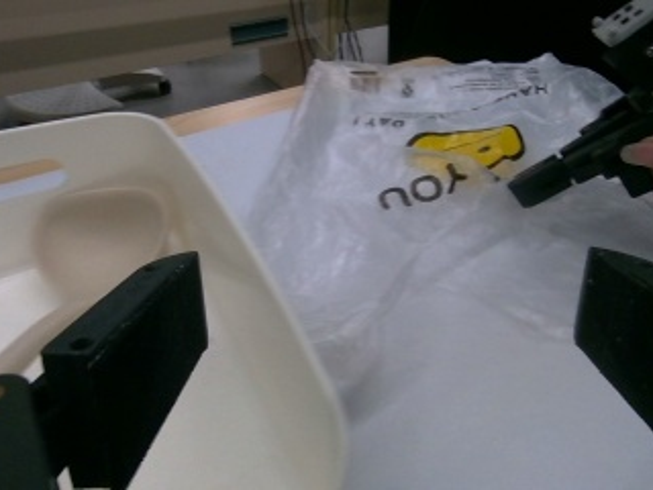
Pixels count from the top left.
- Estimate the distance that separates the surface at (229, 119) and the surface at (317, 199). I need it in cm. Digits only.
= 21.8
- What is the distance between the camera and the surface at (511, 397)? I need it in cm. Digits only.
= 23.3
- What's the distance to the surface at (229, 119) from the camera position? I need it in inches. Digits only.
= 20.6
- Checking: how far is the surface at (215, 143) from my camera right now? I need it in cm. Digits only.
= 43.8
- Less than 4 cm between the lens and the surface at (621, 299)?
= no
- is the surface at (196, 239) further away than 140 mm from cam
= yes
